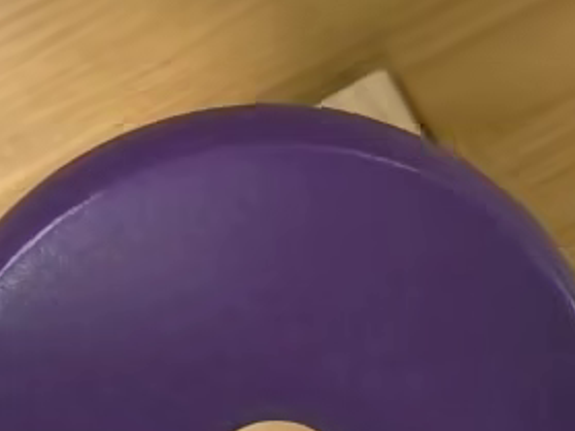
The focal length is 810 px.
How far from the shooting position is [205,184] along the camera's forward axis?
0.07 metres

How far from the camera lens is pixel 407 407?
3.15 inches

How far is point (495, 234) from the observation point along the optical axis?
0.256ft

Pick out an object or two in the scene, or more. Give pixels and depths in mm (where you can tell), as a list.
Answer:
- purple ring (256, 267)
- block (378, 100): 300 mm

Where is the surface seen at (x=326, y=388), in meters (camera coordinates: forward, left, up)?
(0.079, -0.004, -0.017)

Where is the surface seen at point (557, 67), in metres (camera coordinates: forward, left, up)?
(0.324, -0.107, 0.059)

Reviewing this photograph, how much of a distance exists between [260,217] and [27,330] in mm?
24

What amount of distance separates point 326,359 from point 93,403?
0.02 m

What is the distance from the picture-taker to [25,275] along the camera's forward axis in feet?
0.24

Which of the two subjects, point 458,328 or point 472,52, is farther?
point 472,52

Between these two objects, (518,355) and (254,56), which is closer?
(518,355)

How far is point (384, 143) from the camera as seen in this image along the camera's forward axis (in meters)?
0.08

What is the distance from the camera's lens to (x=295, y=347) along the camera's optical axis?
0.255 feet

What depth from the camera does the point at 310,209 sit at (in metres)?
0.07

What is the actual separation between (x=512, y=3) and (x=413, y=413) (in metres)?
0.27

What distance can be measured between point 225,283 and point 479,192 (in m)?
0.03

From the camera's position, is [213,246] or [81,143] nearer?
[213,246]

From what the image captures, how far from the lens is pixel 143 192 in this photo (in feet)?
0.24
